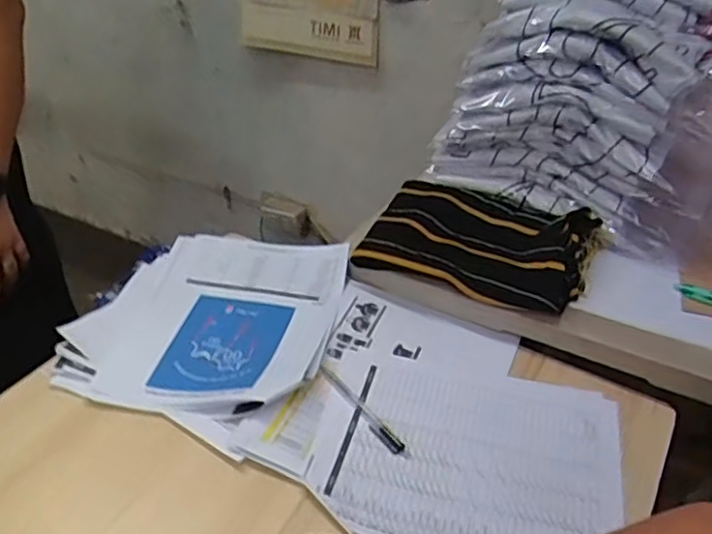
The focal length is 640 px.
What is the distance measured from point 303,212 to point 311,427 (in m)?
1.083

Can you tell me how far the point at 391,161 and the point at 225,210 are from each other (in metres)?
0.575

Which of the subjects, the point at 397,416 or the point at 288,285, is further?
the point at 288,285

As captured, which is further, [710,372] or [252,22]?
[252,22]

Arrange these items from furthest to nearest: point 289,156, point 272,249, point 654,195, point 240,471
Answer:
point 289,156
point 272,249
point 654,195
point 240,471

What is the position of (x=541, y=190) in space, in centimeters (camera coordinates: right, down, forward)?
(23.6, -9.8, 80.8)

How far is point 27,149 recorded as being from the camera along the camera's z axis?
2340 mm

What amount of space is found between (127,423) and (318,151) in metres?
1.156

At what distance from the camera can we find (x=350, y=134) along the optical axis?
1.605 meters

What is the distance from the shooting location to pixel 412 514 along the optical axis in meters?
0.563

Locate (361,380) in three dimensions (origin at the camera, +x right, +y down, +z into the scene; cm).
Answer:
(0.6, 12.0, 68.0)

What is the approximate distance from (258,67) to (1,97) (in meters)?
0.797

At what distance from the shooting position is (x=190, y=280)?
0.806 metres

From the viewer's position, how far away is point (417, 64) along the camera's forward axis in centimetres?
129.4

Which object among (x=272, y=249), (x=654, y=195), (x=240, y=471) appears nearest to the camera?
(x=240, y=471)

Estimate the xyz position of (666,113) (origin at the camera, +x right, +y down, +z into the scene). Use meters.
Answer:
(0.344, -0.170, 0.700)

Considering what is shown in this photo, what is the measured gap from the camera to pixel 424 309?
763 millimetres

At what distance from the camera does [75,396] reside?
658 mm

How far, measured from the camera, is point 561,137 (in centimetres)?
77.4

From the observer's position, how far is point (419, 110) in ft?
4.735

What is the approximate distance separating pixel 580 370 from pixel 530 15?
0.403m

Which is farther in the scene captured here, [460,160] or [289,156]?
[289,156]

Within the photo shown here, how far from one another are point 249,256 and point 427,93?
716mm
